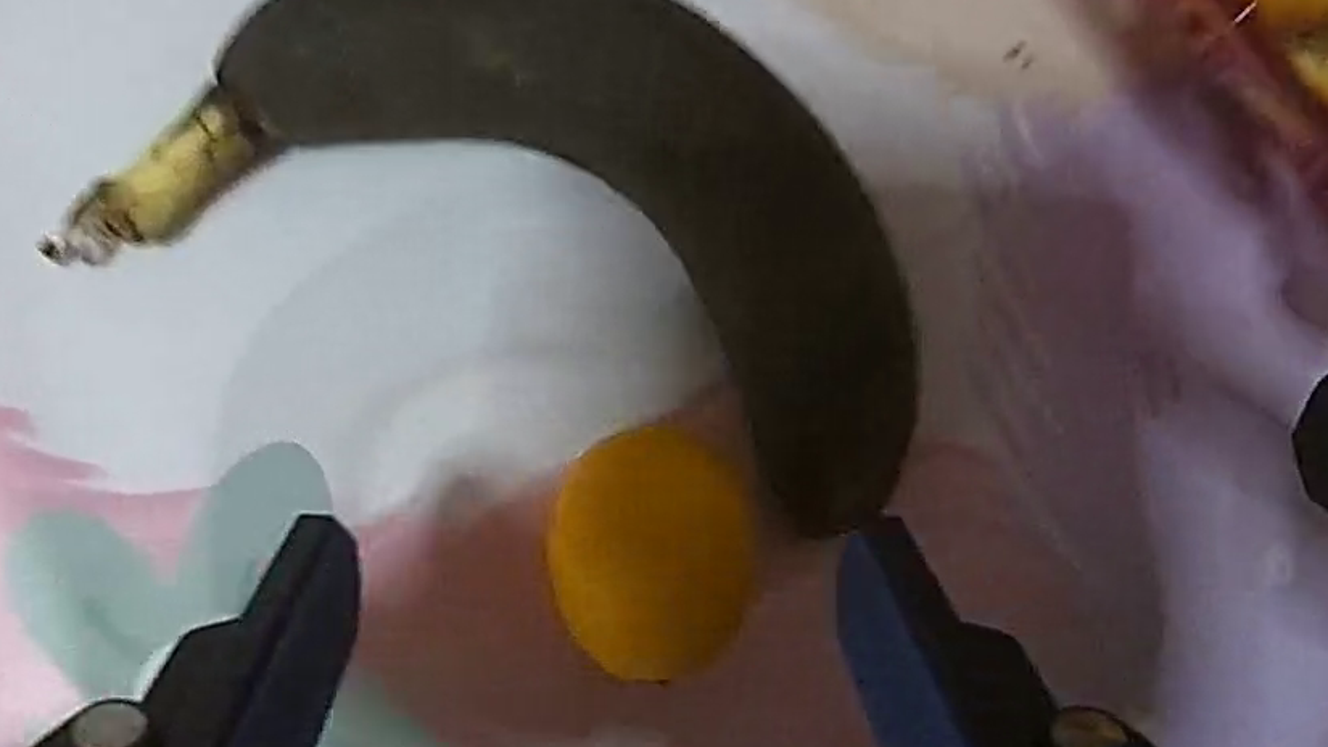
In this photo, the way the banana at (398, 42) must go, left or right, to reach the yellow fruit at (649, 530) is right.
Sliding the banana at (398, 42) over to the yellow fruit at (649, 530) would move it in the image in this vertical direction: down.
